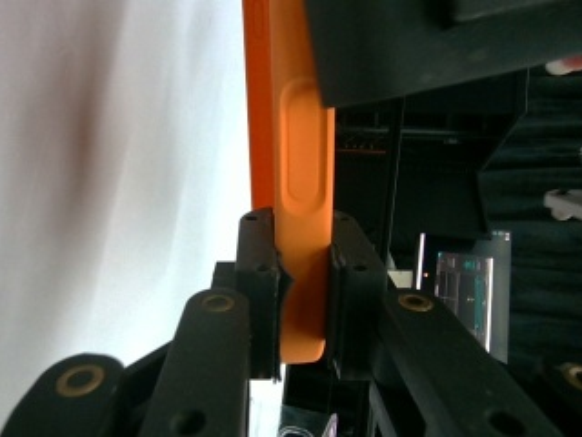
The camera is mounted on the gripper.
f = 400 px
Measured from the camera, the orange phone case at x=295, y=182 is three inches away.
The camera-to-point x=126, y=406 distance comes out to two inches.
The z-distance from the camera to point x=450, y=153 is eighty-two inches.
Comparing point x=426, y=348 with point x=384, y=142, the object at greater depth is point x=384, y=142.
